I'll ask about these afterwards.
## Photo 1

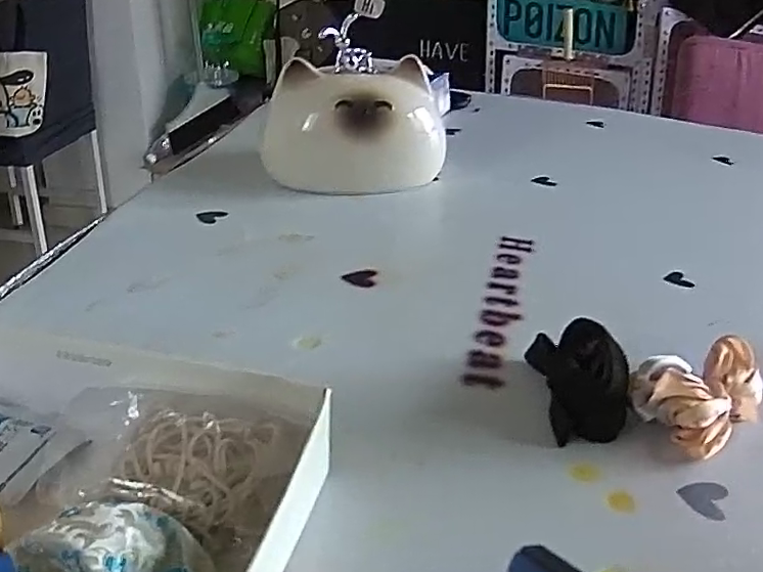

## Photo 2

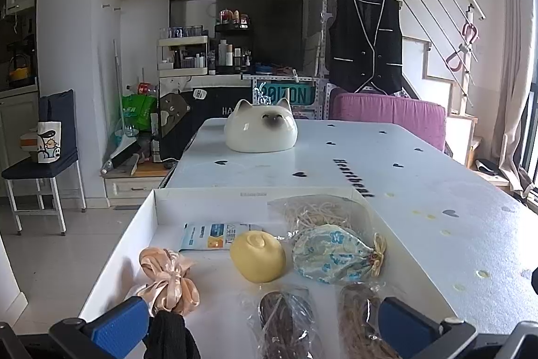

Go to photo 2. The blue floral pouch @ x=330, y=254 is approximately 6 cm in width.
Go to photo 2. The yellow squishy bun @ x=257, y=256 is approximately 5 cm in width.
